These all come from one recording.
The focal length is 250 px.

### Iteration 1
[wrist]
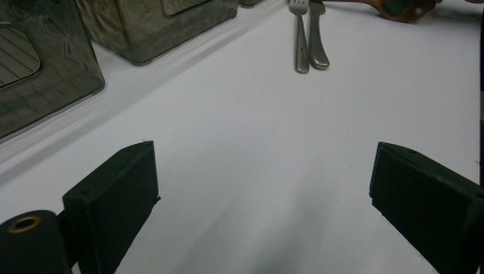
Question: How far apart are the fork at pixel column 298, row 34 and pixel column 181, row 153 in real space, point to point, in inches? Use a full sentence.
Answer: Measured point to point, the fork at pixel column 298, row 34 and pixel column 181, row 153 are 7.7 inches apart.


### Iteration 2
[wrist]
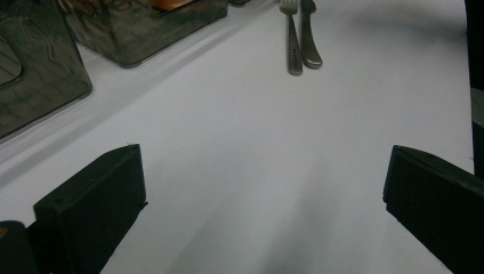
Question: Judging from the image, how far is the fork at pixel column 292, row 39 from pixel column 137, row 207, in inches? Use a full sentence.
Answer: From the fork at pixel column 292, row 39 to pixel column 137, row 207 it is 9.3 inches.

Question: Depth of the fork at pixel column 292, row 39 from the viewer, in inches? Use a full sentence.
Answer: Relative to the camera, the fork at pixel column 292, row 39 sits at a depth of 10.3 inches.

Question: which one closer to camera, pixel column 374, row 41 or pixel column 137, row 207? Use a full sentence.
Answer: Comparing pixel column 374, row 41 and pixel column 137, row 207, the smaller distance from the camera belongs to pixel column 137, row 207.

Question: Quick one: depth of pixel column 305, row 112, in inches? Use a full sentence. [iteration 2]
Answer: From the look of it, pixel column 305, row 112 is 7.6 inches from the camera.

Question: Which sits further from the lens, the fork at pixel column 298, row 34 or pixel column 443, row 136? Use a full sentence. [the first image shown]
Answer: Depth comparison of pixel column 443, row 136 and the fork at pixel column 298, row 34: the farther is the fork at pixel column 298, row 34.


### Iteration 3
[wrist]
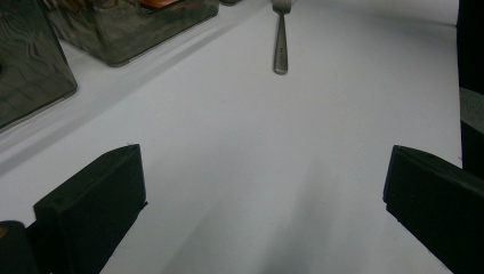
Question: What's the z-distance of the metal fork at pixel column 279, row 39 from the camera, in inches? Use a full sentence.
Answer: The metal fork at pixel column 279, row 39 sits 10.2 inches from the camera.

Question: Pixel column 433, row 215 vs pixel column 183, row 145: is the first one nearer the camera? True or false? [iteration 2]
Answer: true

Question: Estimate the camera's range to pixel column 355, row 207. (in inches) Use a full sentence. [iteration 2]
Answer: The estimated depth of pixel column 355, row 207 from the camera is 5.7 inches.

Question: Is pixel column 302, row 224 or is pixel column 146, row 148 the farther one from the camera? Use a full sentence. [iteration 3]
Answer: Checking pixel column 302, row 224 against pixel column 146, row 148, the farther from the camera turns out to be pixel column 146, row 148.

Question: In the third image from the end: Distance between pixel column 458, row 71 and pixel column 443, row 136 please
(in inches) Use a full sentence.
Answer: The straight-line distance between pixel column 458, row 71 and pixel column 443, row 136 is 4.7 inches.

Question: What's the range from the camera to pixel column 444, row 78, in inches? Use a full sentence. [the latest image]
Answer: The range from the camera to pixel column 444, row 78 is 9.9 inches.

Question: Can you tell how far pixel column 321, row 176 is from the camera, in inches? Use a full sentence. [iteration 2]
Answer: Looking through the camera, pixel column 321, row 176 is about 6.1 inches away.

